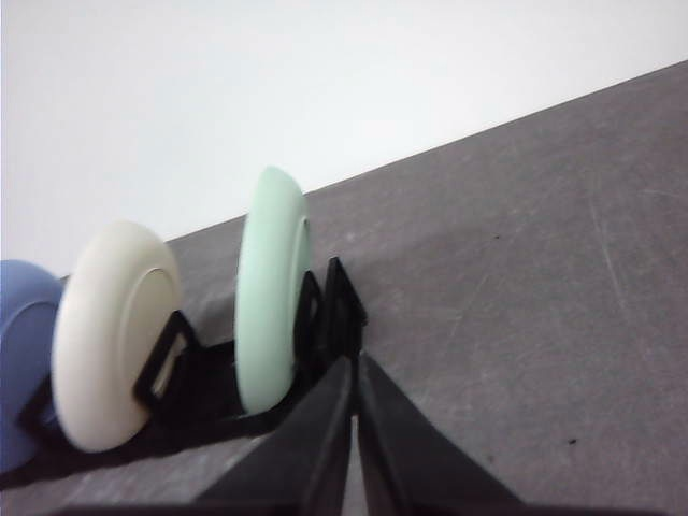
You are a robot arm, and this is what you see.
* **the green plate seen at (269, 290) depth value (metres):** 0.308
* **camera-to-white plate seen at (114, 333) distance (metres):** 0.365
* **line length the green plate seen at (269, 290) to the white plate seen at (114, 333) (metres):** 0.143
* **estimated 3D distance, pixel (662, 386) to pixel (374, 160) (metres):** 0.539
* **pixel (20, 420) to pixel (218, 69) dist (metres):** 0.507
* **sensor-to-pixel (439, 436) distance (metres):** 0.085
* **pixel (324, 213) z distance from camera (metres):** 0.704
